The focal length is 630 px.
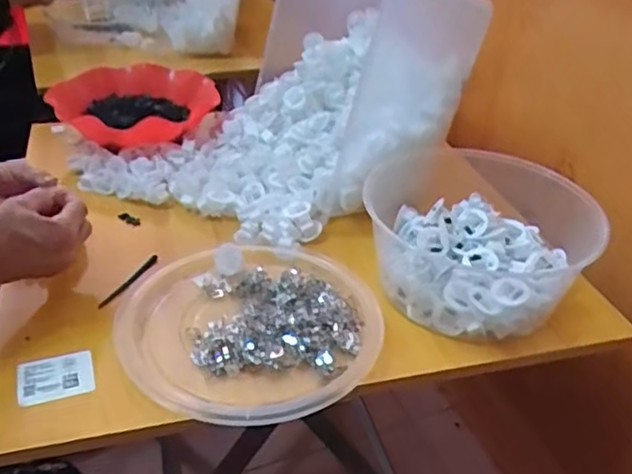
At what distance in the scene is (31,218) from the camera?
54.9cm

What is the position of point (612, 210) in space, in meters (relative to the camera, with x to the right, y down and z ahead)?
(0.368, -0.033, 0.783)

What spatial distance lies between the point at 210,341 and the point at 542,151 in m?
0.580

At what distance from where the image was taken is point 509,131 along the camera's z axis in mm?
970

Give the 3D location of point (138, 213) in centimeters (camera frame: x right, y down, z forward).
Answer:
(-21.5, -2.8, 76.5)

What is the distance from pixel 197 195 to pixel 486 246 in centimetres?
34.7

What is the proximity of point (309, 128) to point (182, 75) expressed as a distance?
0.325 metres

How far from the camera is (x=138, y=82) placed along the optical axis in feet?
3.218

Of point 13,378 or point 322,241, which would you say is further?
point 322,241

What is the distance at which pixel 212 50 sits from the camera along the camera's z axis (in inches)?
56.27

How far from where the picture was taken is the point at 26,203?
0.565 metres

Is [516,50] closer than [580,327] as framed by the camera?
No

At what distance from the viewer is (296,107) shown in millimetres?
920

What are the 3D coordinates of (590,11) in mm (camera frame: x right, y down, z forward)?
(338, -277, 774)

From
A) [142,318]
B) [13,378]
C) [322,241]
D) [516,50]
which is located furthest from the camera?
[516,50]

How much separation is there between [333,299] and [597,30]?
1.561ft

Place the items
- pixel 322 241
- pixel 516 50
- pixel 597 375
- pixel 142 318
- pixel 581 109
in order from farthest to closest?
pixel 597 375 → pixel 516 50 → pixel 581 109 → pixel 322 241 → pixel 142 318

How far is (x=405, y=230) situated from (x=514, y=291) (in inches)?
5.85

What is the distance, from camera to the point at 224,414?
49.1 centimetres

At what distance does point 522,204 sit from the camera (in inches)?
28.70

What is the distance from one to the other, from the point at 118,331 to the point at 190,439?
0.457m

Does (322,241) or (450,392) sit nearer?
(322,241)

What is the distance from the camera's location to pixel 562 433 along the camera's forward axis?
3.595 ft
